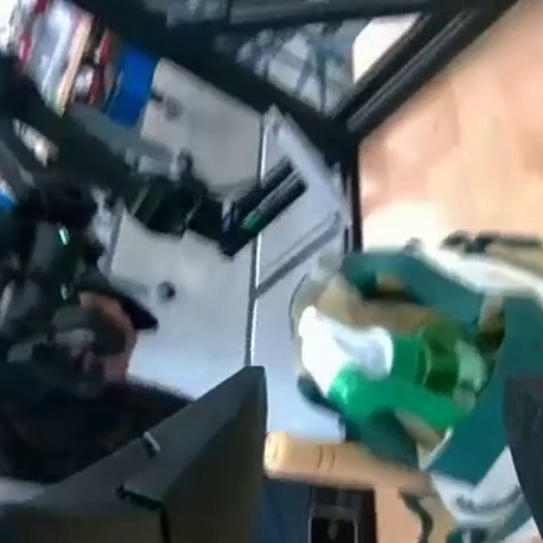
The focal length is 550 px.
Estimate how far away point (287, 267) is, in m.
2.467
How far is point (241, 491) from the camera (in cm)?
8.7
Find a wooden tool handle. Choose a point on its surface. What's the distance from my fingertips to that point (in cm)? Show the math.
Where the fingertips would meet: pixel (393, 393), depth ≈ 10.9 cm
Wooden tool handle: pixel (302, 461), depth ≈ 22.7 cm
Ahead = object depth - fingertip depth = 22.7 - 10.9 = 11.8 cm
Right of the fingertips ≈ -2.6 cm
Down from the fingertips ≈ 4.8 cm
Distance = √(ahead² + right² + down²) = √(11.8² + (-2.6)² + 4.8²) = 13.0 cm
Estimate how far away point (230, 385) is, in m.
0.094
